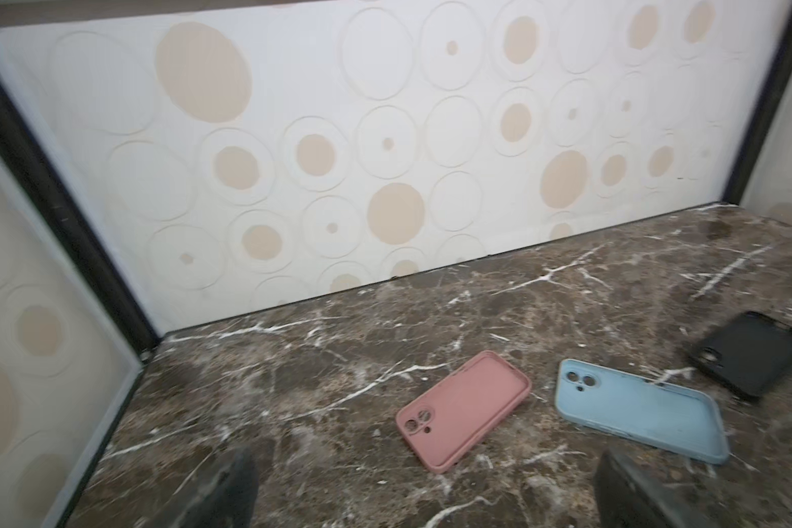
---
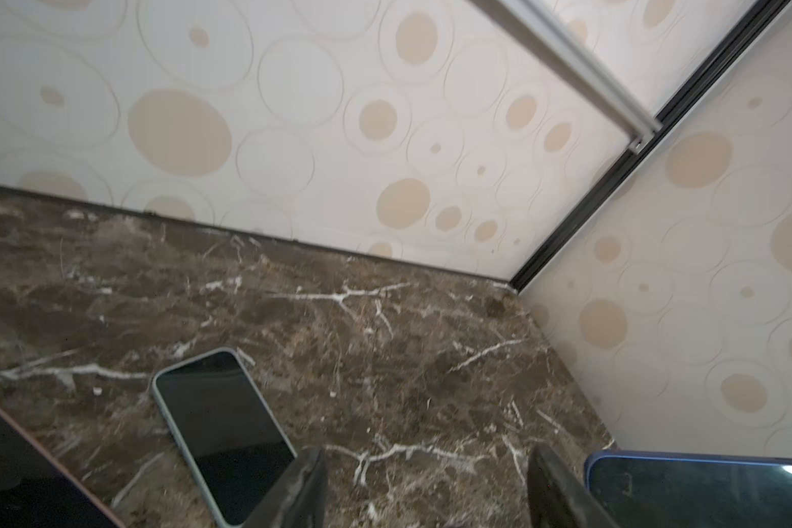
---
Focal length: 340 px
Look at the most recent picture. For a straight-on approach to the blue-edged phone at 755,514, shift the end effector 16 centimeters to the right and 8 centimeters down.
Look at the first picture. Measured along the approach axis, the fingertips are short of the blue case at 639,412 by 19 centimeters.
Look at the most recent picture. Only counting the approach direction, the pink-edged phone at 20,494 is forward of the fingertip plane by 8 centimeters.
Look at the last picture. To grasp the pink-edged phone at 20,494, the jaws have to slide left.
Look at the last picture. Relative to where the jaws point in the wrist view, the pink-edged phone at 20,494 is 14 centimeters down.
